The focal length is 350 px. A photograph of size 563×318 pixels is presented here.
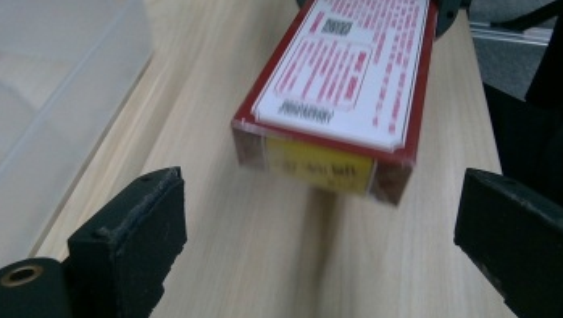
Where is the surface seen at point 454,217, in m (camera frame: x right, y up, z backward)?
(0.089, -0.030, -0.178)

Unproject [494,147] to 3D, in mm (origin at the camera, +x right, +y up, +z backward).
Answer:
(126, 7, -202)

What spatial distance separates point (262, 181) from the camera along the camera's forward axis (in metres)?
0.19

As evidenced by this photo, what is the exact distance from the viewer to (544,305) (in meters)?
0.07

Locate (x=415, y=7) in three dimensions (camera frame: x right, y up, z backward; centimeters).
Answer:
(6.0, 6.8, -15.6)

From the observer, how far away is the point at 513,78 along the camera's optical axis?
1149mm

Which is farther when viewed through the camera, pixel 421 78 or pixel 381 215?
pixel 381 215

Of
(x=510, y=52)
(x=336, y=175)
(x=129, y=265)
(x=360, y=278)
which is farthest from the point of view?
(x=510, y=52)

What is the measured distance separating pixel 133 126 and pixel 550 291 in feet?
0.68

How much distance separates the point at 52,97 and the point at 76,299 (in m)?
0.12

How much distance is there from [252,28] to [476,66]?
16.3 centimetres

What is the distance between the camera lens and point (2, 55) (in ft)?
0.80

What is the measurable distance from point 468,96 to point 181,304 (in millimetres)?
210

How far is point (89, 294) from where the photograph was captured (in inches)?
2.53

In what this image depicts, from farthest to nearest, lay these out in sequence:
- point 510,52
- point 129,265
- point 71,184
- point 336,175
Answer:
point 510,52
point 71,184
point 336,175
point 129,265

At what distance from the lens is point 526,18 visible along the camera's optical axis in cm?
123.6

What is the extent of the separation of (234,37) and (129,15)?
0.256 feet

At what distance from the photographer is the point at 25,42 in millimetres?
234

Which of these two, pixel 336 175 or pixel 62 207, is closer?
pixel 336 175

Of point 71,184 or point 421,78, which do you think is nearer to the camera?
point 421,78

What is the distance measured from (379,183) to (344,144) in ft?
0.06

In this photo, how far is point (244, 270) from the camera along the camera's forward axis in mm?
164

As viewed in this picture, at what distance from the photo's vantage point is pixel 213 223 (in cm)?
17.7
